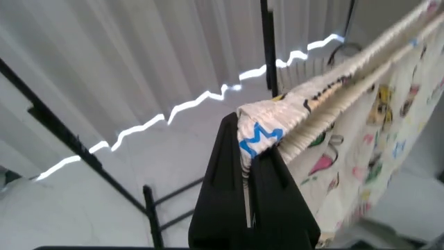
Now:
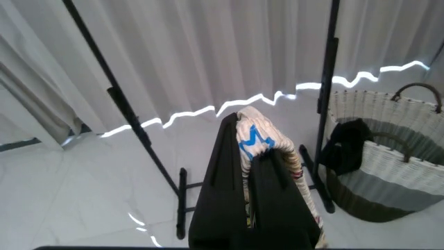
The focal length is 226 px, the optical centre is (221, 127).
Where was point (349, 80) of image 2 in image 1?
[285, 61]
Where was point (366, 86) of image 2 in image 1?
[300, 63]
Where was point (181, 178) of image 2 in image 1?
[146, 196]
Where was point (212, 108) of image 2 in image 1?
[162, 117]
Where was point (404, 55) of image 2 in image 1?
[322, 29]
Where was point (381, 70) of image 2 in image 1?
[308, 48]
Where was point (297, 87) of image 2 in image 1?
[241, 78]
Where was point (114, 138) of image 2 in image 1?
[54, 177]
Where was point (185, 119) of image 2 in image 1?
[134, 135]
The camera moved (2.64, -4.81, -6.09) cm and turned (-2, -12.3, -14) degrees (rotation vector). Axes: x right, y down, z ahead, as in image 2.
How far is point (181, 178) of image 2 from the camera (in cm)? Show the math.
In image 1: (146, 196)
Lens distortion: small
Without the rotation = (146, 196) rotated by (2, 12.3, 14) degrees = (185, 171)
Disparity in y = 171 - 178 = -7 px, too small to triangulate
Depth ~ 126.0 cm
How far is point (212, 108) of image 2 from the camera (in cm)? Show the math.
In image 1: (162, 117)
Lens distortion: small
Without the rotation = (162, 117) rotated by (2, 12.3, 14) degrees = (216, 102)
Disparity in y = 102 - 108 = -6 px, too small to triangulate
Depth ~ 165.9 cm
